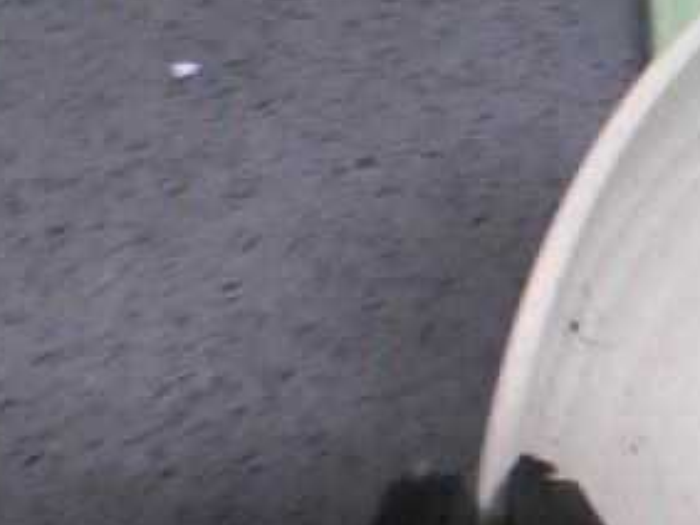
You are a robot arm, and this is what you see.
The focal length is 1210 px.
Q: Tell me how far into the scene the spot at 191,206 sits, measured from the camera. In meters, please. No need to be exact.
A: 0.28 m
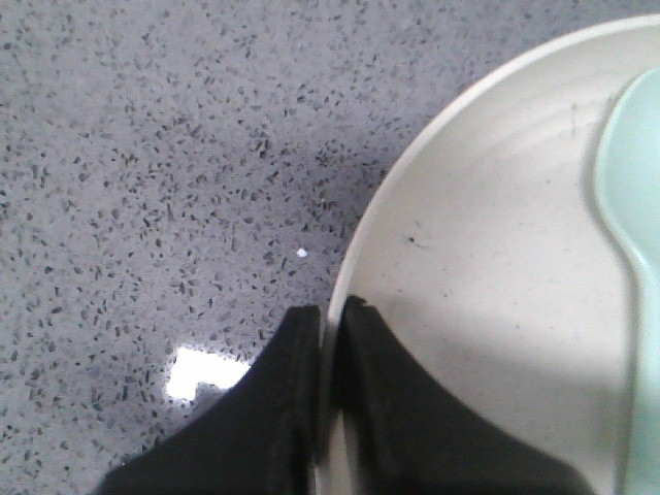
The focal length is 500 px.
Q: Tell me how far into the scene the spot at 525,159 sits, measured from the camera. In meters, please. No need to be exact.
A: 0.15 m
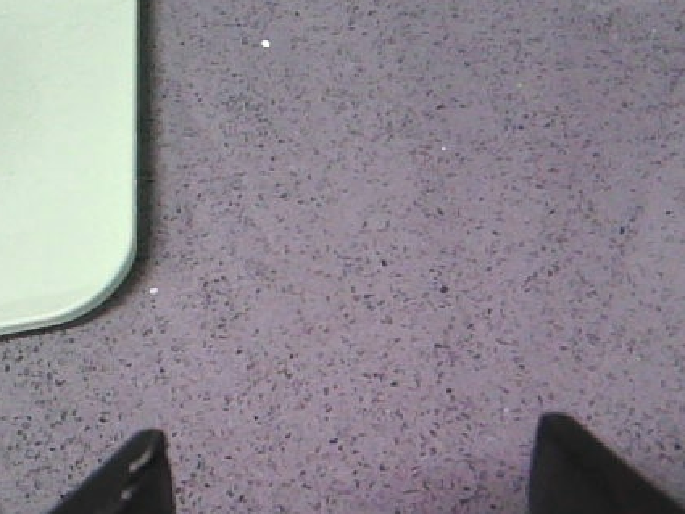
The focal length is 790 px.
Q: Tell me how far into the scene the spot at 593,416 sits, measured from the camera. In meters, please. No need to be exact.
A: 0.27 m
